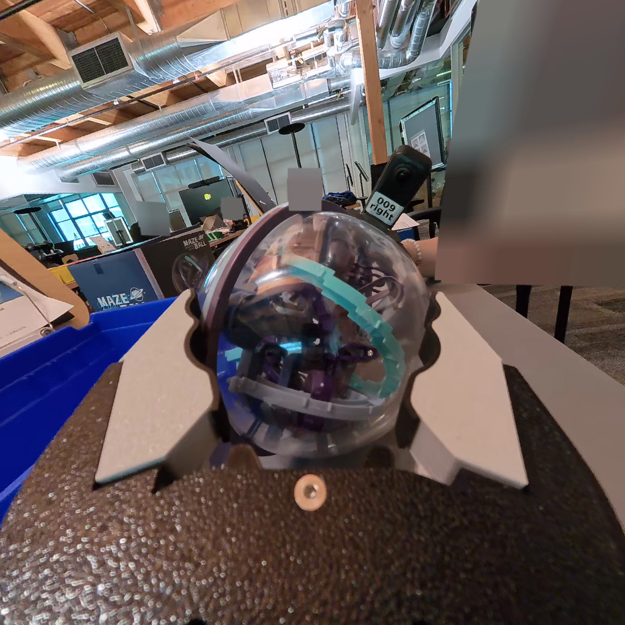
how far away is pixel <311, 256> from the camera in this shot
It's roughly 128 millimetres from the lens.
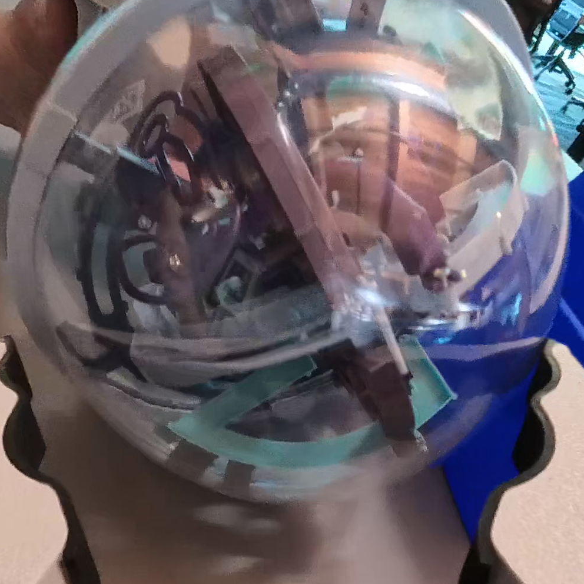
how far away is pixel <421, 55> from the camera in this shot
It's roughly 113 millimetres from the lens.
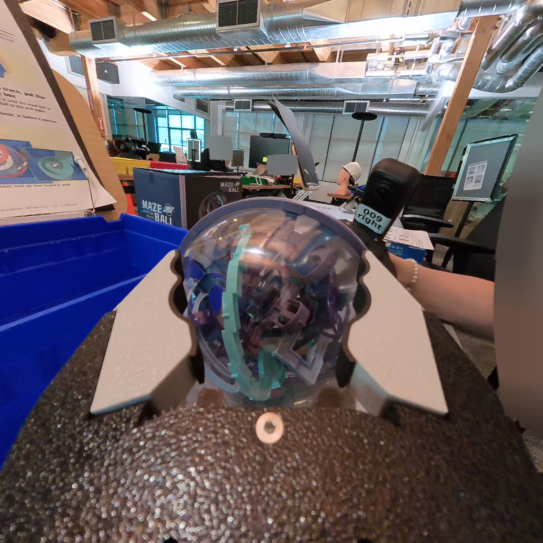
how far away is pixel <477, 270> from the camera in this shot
It's roughly 955 millimetres from the lens.
